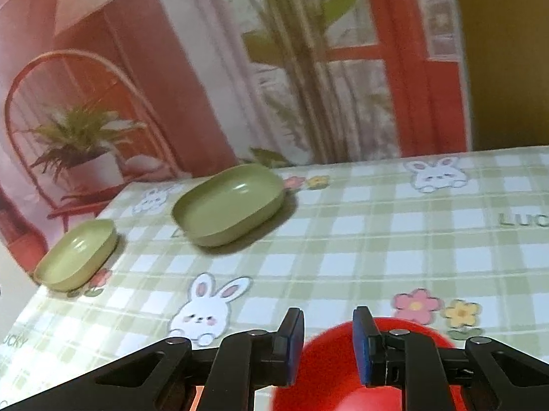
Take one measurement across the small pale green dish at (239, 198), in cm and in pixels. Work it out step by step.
Physical size: about 14.7 cm
Edge pixels: (184, 233), (276, 175)
Apparent size = sqrt((276 - 184)^2 + (233 - 175)^2) = 109 px
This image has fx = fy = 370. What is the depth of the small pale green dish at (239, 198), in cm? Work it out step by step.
Depth = focal length * physical size / apparent size = 370 * 14.7 / 109 = 49.9 cm
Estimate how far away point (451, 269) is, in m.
0.331
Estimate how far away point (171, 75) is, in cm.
53.2
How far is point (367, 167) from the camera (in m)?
0.520
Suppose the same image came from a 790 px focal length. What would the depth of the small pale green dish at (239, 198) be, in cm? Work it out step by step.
Depth = focal length * physical size / apparent size = 790 * 14.7 / 109 = 106.5 cm
